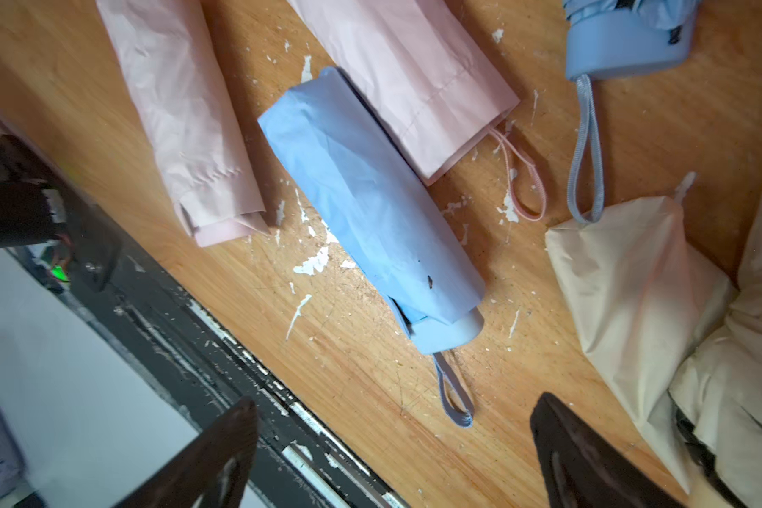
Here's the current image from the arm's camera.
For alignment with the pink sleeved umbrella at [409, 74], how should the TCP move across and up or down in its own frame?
It's 0.5 centimeters to the right and 9.7 centimeters up in the gripper's frame.
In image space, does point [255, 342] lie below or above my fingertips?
In the photo, point [255, 342] is above the fingertips.
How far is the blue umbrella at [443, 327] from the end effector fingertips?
About 7.3 centimeters straight-line.
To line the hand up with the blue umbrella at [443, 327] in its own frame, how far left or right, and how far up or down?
The sideways and vertical offset from the gripper's axis to the blue umbrella at [443, 327] is 2.5 centimeters to the right and 2.3 centimeters down.
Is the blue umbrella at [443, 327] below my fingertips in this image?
No.
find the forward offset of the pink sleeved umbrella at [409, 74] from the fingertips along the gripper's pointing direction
Approximately 11.5 centimeters.
